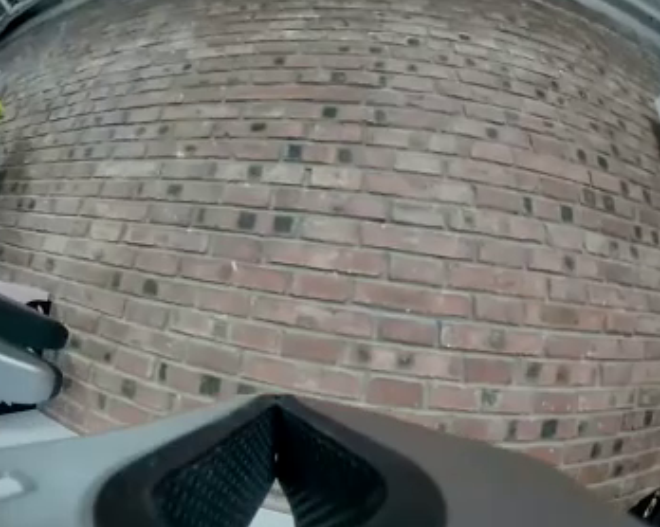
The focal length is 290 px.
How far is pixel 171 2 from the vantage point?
77.4cm

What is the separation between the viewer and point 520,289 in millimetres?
570

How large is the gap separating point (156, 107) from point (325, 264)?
659mm

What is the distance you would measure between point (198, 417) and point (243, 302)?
49.1 cm

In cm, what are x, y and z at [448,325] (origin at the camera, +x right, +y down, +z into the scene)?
(23.3, 12.0, 55.3)

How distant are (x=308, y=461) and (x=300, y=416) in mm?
16

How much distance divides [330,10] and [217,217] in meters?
0.76

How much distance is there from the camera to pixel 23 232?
58.3 centimetres

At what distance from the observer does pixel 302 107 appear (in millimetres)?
648

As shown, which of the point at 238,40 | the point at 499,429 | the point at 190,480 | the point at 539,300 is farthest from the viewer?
the point at 238,40

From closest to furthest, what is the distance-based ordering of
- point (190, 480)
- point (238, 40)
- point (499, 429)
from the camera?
point (190, 480)
point (499, 429)
point (238, 40)

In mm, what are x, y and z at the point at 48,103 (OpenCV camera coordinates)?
(-1053, -623, 687)

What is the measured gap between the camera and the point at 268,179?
23.97 inches

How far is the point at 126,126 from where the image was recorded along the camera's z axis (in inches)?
25.42

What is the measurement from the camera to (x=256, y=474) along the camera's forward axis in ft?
0.29

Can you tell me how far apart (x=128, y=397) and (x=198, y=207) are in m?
0.46

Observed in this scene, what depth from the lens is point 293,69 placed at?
0.68 m

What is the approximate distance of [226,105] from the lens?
652mm

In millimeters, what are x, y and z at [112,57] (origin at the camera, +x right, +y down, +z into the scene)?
(-760, -759, 715)

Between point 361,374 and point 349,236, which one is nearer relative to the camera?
point 361,374

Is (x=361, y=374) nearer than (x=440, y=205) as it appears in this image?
Yes

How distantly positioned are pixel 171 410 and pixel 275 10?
117.6 cm
